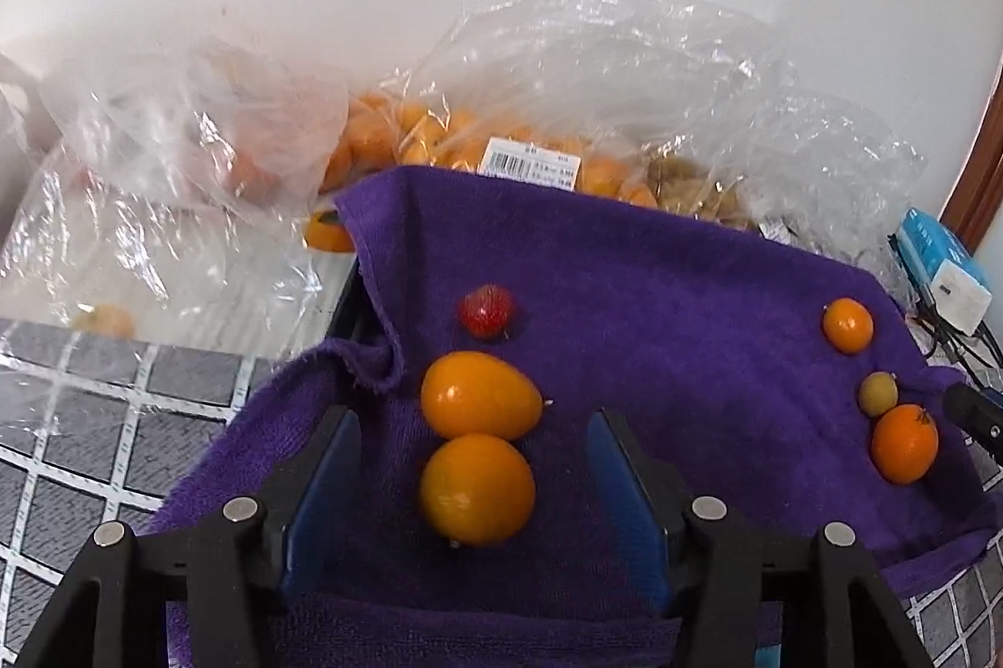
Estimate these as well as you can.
Q: which is nearer, the red berry or the purple towel
A: Pretty sure it's the red berry.
Q: The red berry: how wide, in inches? Roughly is fine.
A: Probably around 1 in.
Q: Of the two, the green fruit and the orange at <475, 491>, which is closest to the camera?
A: The orange is closest.
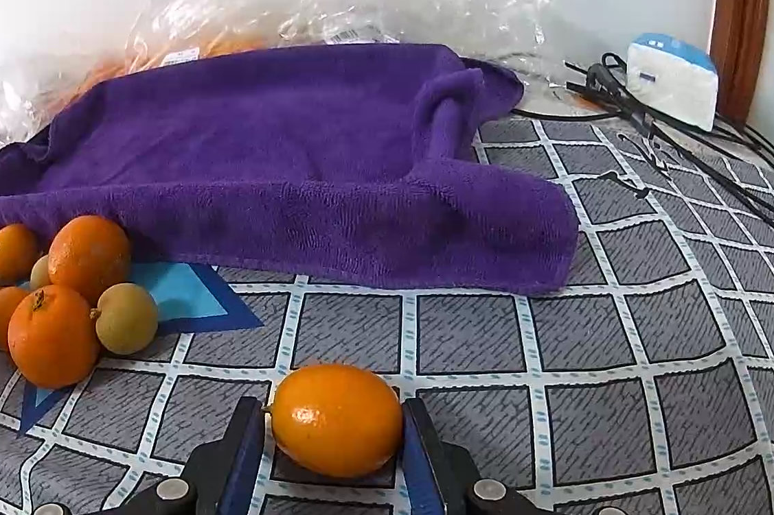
Q: which is nearer, the orange at <336, 418> or the purple towel
A: Pretty sure it's the orange.
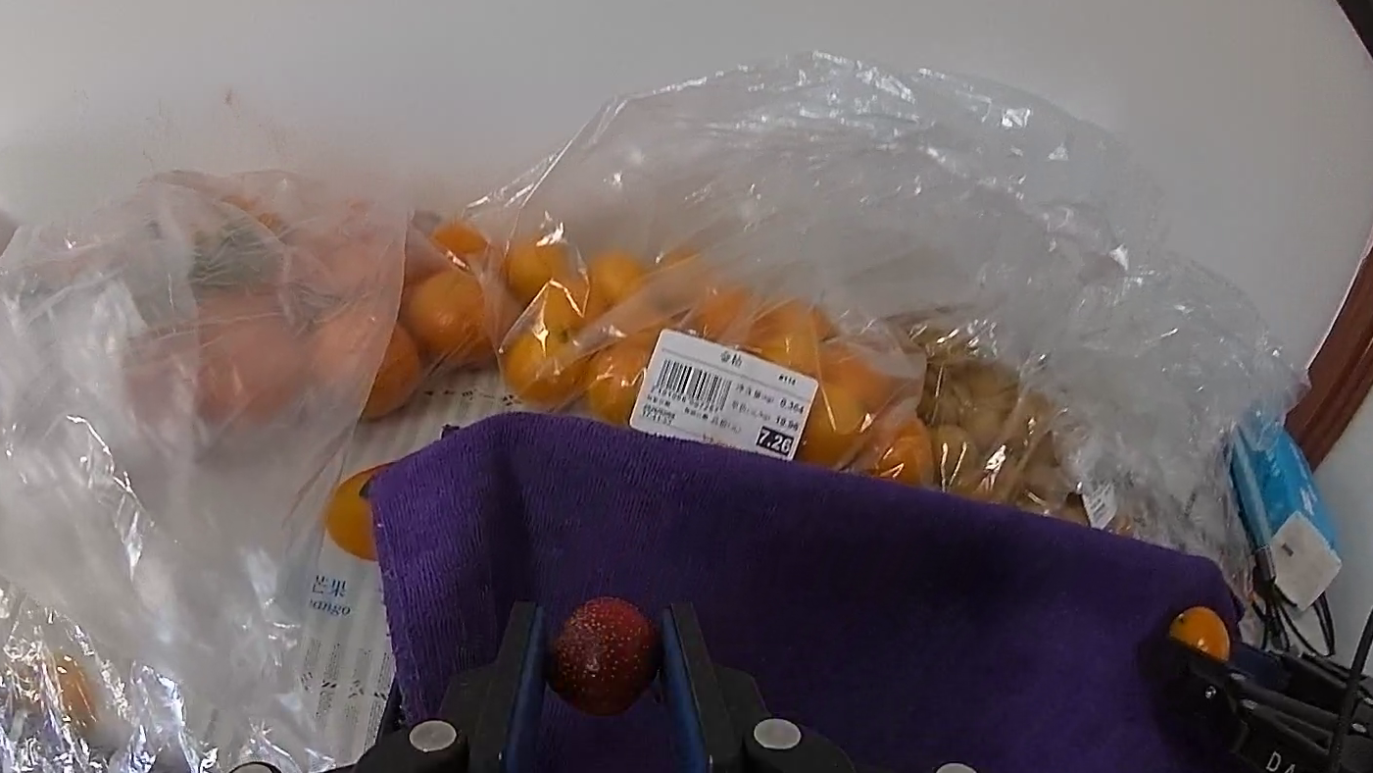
Q: which is nearer, the red strawberry or the purple towel
A: Pretty sure it's the red strawberry.
